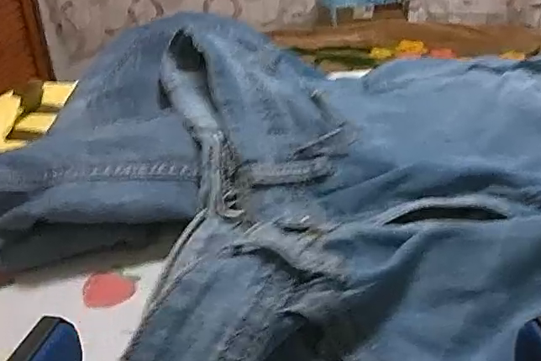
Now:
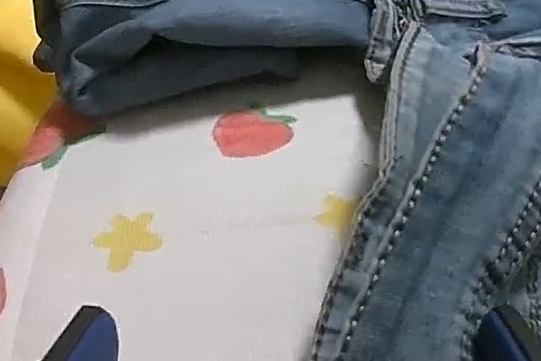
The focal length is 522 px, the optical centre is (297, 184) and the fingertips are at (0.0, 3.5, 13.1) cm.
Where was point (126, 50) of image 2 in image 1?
[21, 227]
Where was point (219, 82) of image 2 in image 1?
[91, 248]
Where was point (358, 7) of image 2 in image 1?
[191, 186]
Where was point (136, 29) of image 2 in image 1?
[24, 214]
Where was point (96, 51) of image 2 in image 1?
[1, 227]
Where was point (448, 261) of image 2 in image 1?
out of view
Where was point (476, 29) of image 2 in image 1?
[302, 190]
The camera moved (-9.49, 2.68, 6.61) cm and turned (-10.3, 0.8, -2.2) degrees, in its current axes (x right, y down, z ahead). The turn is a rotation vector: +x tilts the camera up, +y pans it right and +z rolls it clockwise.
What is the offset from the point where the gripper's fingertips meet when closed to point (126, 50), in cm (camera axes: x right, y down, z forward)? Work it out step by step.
Same point in image 1: (21, 227)
Lens distortion: too large to triangulate
Estimated depth ≈ 21.4 cm
Right of the camera ≈ -7.4 cm
Down from the camera ≈ -5.8 cm
Offset = (right, down, depth) − fingertips = (-7.4, -5.8, 21.4) − (0.0, 3.5, 13.1) = (-7.4, -9.3, 8.3) cm
Between the fingers? no
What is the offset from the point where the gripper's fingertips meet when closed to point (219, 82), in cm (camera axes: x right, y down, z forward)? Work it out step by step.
Same point in image 1: (91, 248)
Lens distortion: too large to triangulate
Estimated depth ≈ 23.2 cm
Right of the camera ≈ -3.5 cm
Down from the camera ≈ -4.7 cm
Offset = (right, down, depth) − fingertips = (-3.5, -4.7, 23.2) − (0.0, 3.5, 13.1) = (-3.5, -8.2, 10.1) cm
Between the fingers? no
